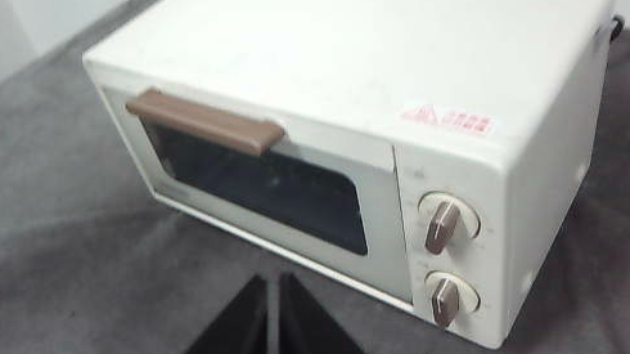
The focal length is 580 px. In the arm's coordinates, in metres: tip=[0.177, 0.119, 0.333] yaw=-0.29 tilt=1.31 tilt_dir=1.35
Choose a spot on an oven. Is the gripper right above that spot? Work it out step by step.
Oven: pixel (363, 93)
Where the gripper would land: below the picture
Gap right in the picture ≈ 0.035 m
Gap up in the picture ≈ 0.233 m
Picture right, in the arm's axes = (cos(yaw), sin(yaw)) = (cos(-0.29), sin(-0.29)) = (0.958, -0.286)
Picture up, in the arm's axes = (-sin(yaw), cos(yaw)) = (0.286, 0.958)
Move = gap right · picture right + gap up · picture up = 0.035 · (0.958, -0.286) + 0.233 · (0.286, 0.958) = (0.100, 0.213) m
Target = tip + move = (0.177, 0.119) + (0.100, 0.213) = (0.277, 0.332) m
Length of the move = √(0.100² + 0.213²) = 0.235 m
Lined up (within 0.02 m)? 0.235 ≥ 0.02, so no
